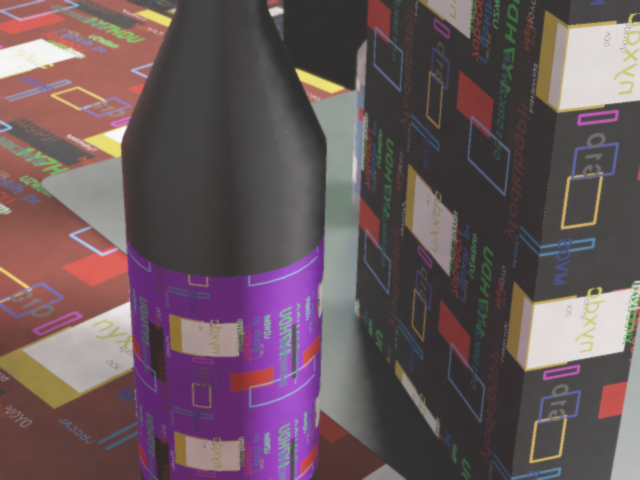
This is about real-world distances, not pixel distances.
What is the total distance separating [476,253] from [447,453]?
0.382 ft

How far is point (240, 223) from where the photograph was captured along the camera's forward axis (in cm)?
43.4

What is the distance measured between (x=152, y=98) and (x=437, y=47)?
0.156 metres

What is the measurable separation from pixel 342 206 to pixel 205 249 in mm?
382

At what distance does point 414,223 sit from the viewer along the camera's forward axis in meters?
0.595

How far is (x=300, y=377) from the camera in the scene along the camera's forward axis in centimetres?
48.3

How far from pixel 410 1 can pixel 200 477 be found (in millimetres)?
231

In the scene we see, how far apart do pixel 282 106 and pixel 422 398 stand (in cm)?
23.2

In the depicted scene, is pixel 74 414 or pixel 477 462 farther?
pixel 74 414

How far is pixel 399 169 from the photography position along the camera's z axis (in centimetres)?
60.4

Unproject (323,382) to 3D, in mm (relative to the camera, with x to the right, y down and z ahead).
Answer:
(2, 74, 643)

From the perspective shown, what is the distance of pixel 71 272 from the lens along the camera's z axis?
736mm

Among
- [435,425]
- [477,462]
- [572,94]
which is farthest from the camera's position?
[435,425]

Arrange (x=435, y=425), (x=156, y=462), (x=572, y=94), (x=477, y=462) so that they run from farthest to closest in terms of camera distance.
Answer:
(x=435, y=425) > (x=477, y=462) > (x=156, y=462) > (x=572, y=94)

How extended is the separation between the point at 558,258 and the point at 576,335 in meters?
0.040

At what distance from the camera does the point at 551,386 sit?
509mm

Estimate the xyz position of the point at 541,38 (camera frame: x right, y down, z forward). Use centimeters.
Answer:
(8.0, -7.3, 44.9)

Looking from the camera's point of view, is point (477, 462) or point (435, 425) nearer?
point (477, 462)

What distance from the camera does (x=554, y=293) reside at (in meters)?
0.486

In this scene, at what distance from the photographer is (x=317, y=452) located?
523mm

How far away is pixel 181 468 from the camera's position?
1.611 feet

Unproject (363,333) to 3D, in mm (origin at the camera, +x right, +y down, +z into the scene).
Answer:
(24, 52, 684)

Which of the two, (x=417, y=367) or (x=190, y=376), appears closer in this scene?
(x=190, y=376)
